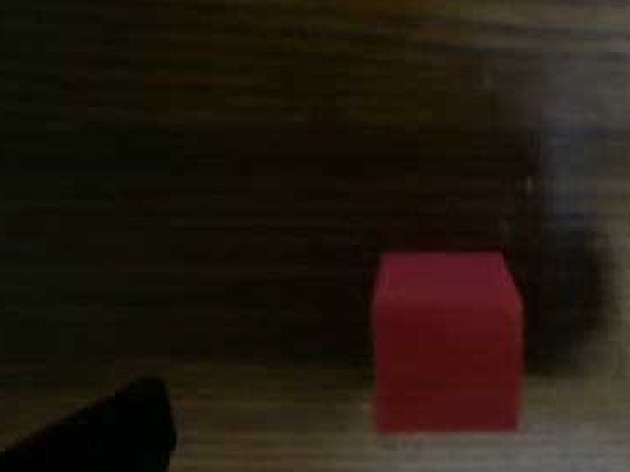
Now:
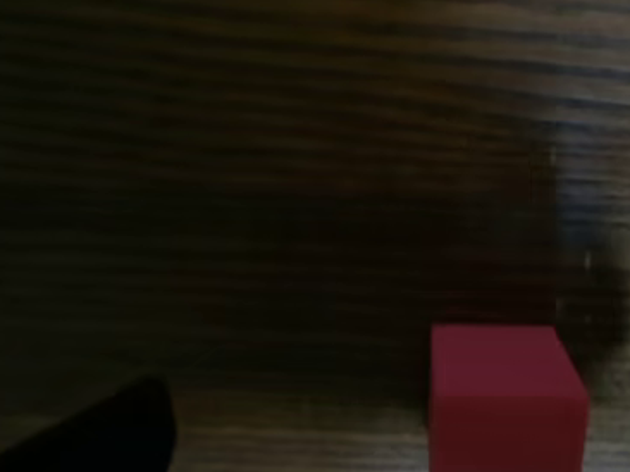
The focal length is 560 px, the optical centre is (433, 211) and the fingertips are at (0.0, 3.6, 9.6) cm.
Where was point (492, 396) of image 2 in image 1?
[429, 304]
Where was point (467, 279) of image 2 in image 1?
[413, 208]
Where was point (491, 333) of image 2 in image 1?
[439, 259]
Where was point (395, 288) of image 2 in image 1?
[344, 219]
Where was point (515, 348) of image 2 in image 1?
[460, 270]
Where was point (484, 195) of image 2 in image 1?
[424, 124]
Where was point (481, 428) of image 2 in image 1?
[420, 336]
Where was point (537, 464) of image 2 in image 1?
[477, 372]
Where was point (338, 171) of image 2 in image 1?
[280, 106]
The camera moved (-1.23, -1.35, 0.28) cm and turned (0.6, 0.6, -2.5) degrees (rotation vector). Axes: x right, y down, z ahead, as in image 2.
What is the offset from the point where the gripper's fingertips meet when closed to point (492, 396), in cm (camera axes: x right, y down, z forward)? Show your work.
Match in image 1: (429, 304)
Lens distortion: small
Corrected for the turn = (429, 304) rotated by (-0.6, -0.6, 2.5) degrees = (419, 310)
Parallax in y = 310 - 396 = -86 px
Pixels from centre = 310 - 211 = 99 px
Depth = (focal length · move down - pixels from centre · move ahead) / parallax = (560 · (-1.35) - 99 · 0.28) / (-86) = (-756 - 27.72) / (-86) = -783.72 / (-86) = 9.1 cm
Right of the camera = (x - centre x) · depth / focal length = (492 - 433) · 9.1 / 560 = 1.0 cm
Down from the camera = (y - centre y) · depth / focal length = (396 - 211) · 9.1 / 560 = 3.0 cm
From the fingertips = (right, down, depth) - fingertips = (1.0, 3.0, 9.1) - (0.0, 3.6, 9.6) = (1.0, -0.6, -0.5) cm
Between the fingers? yes
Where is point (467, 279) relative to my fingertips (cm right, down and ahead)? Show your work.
Match in image 1: (413, 208)
Lens distortion: small
Corrected for the turn = (413, 208) rotated by (-0.6, -0.6, 2.5) degrees = (407, 213)
Parallax in y = 213 - 279 = -66 px
Pixels from centre = 213 - 211 = 2 px
Depth = (focal length · move down - pixels from centre · move ahead) / parallax = (560 · (-1.35) - 2 · 0.28) / (-66) = (-756 - 0.56) / (-66) = -756.56 / (-66) = 11.5 cm
Right of the camera = (x - centre x) · depth / focal length = (467 - 433) · 11.5 / 560 = 0.7 cm
Down from the camera = (y - centre y) · depth / focal length = (279 - 211) · 11.5 / 560 = 1.4 cm
From the fingertips = (right, down, depth) - fingertips = (0.7, 1.4, 11.5) - (0.0, 3.6, 9.6) = (0.7, -2.2, 1.9) cm
Between the fingers? no
